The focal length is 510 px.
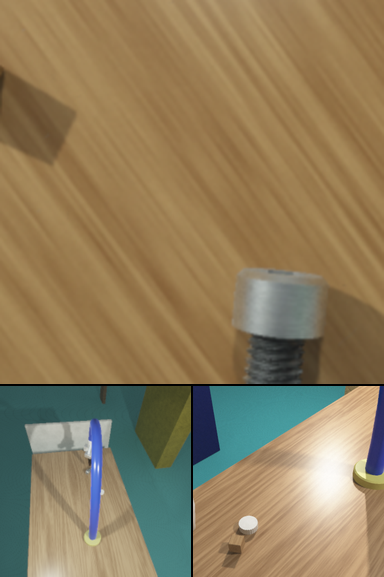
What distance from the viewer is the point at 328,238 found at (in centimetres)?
18.3

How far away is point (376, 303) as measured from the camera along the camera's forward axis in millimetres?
179

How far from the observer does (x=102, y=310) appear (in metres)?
0.189

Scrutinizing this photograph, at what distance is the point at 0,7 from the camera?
201mm

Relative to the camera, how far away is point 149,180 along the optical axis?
0.626 feet

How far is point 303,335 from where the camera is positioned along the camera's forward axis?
0.501 ft
